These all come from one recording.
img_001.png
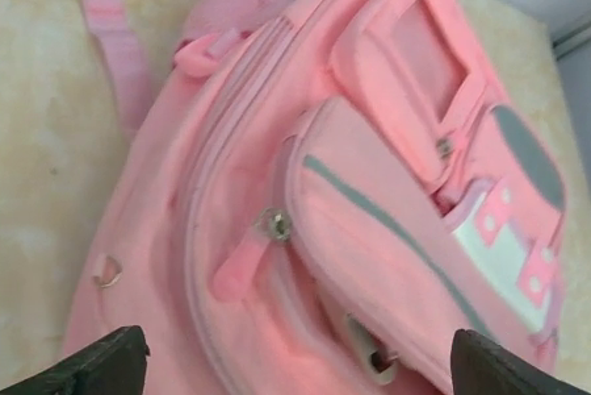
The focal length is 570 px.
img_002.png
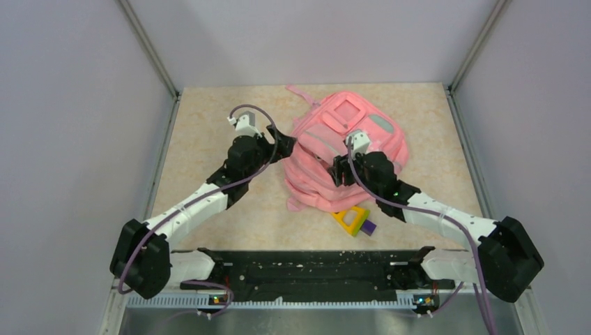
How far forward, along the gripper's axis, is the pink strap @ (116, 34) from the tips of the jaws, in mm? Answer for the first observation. 267 mm
